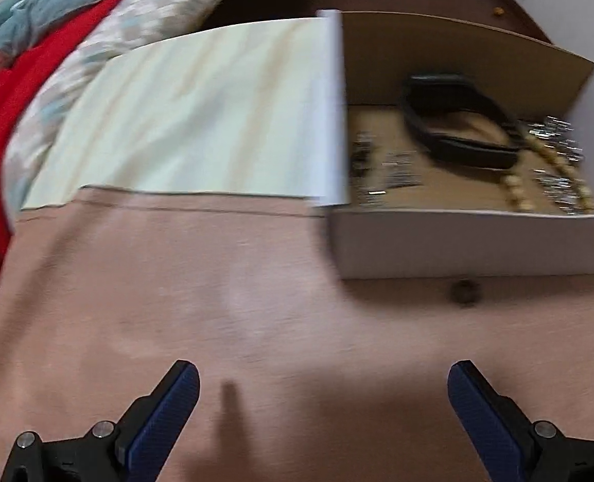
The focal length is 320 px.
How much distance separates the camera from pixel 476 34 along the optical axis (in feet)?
0.42

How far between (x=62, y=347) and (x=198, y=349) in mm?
104

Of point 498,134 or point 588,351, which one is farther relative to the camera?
point 498,134

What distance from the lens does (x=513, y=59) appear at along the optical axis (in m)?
0.13

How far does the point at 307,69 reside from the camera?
20.9 centimetres

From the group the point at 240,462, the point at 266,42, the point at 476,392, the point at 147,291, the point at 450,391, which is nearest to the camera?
the point at 476,392

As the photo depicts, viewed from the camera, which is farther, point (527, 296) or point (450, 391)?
point (527, 296)

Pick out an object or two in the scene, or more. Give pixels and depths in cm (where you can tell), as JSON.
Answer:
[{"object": "open white cardboard box", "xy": [474, 247], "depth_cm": 11.0}, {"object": "small dark ring", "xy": [463, 291]}, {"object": "pink cloth", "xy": [268, 335], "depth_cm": 14.1}, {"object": "pale yellow-white sheet", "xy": [196, 119], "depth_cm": 19.8}, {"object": "black band", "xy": [454, 129]}]

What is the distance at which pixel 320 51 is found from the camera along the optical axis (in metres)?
0.22

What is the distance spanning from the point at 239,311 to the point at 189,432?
67 mm

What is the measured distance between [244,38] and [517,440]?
0.33 meters

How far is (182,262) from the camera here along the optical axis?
163 mm

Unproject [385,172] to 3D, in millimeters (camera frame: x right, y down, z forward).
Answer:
(48, -38, 165)

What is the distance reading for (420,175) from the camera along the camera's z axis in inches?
6.39

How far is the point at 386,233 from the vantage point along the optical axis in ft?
0.35

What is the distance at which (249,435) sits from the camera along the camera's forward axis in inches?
4.87

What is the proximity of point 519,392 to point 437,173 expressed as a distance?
0.12 m

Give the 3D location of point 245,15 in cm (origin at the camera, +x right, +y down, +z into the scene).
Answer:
(-24.4, -100.1, 111.9)
